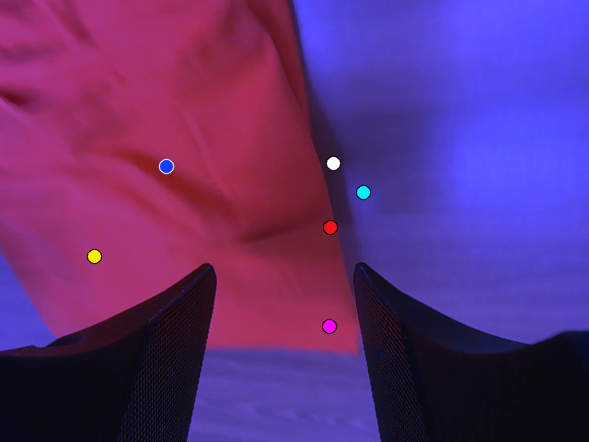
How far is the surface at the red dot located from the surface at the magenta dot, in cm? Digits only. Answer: 6.4
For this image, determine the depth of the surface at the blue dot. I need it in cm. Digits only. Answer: 18.0
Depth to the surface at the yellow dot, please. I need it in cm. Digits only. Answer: 22.9
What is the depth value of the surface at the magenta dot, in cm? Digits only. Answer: 20.5
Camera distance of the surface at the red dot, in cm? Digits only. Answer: 17.4
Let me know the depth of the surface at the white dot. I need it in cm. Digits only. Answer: 16.3
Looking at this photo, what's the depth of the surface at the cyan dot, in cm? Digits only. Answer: 16.6
